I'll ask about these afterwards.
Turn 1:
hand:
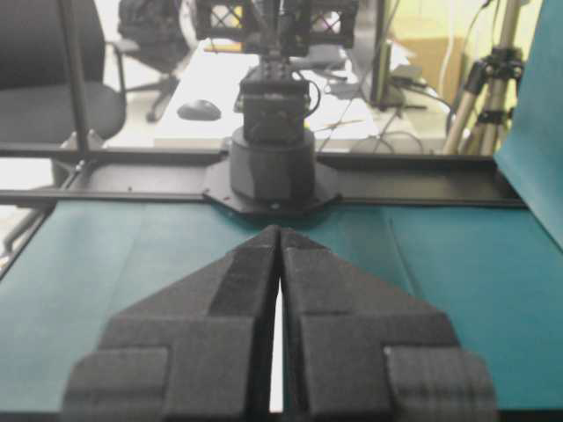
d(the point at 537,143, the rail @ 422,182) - 14.7 centimeters
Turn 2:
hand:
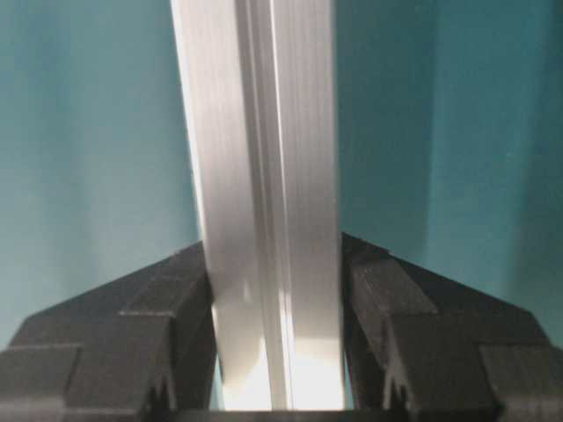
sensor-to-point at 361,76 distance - 23.0 centimeters
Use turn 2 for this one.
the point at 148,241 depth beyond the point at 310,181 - 14.5 centimeters
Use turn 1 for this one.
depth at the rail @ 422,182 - 74.4 centimeters
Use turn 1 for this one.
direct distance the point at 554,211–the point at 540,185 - 4.3 centimeters
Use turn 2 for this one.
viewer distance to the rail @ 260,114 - 11.2 centimeters
